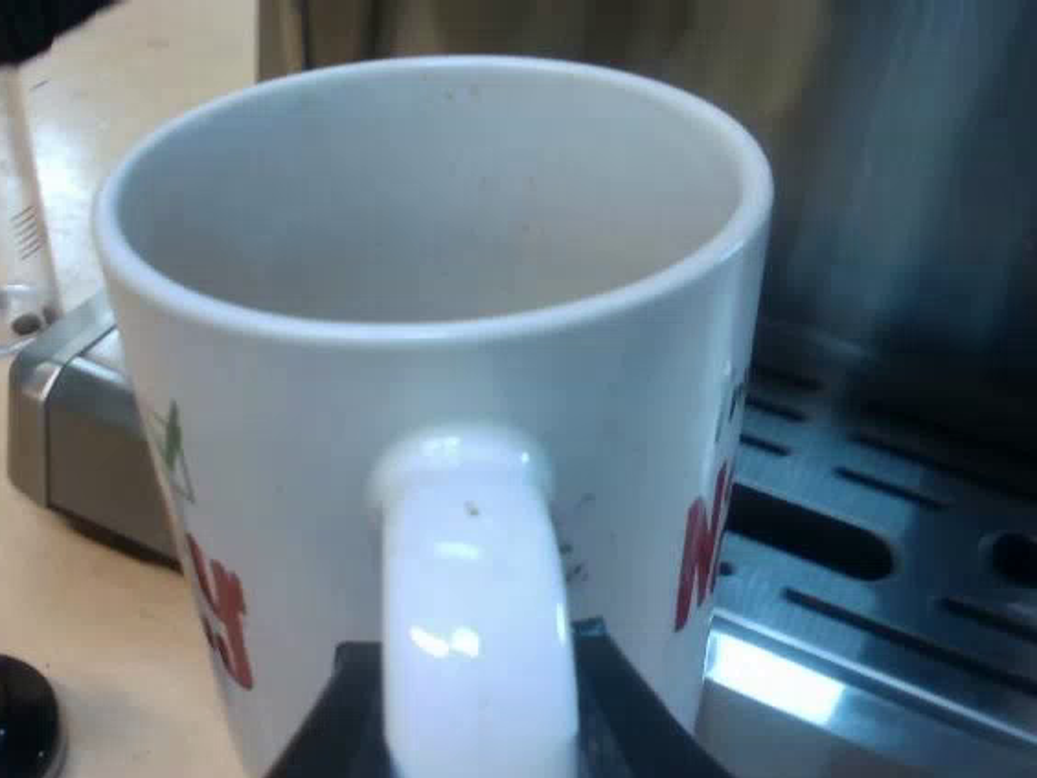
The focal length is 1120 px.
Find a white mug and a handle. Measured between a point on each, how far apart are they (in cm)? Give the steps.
White mug: pixel (434, 298), depth: about 19.2 cm
Handle: pixel (478, 670), depth: about 9.1 cm
Difference across the image: about 4.5 cm
Depth difference = 19.2 - 9.1 = 10.1 cm
Straight-line distance = sqrt(difference across the image^2 + depth difference^2) = sqrt(4.5^2 + 10.1^2) = 11.1 cm
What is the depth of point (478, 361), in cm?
11.6
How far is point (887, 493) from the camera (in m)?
0.297
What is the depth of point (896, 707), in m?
0.251
